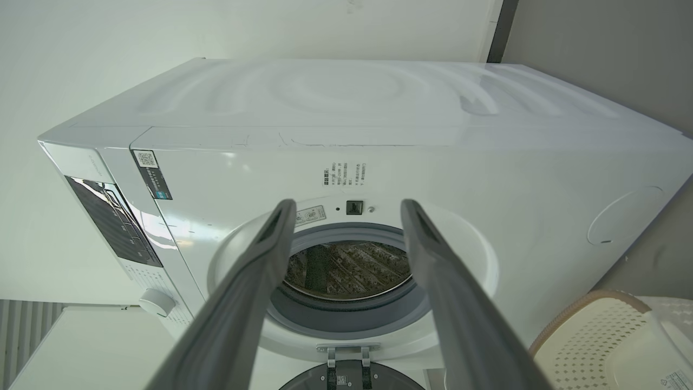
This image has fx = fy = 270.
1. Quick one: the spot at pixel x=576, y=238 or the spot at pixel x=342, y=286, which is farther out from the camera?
spot at pixel x=342, y=286
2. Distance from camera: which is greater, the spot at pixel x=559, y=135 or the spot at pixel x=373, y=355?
spot at pixel x=373, y=355
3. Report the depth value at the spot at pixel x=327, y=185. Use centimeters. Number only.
31.3
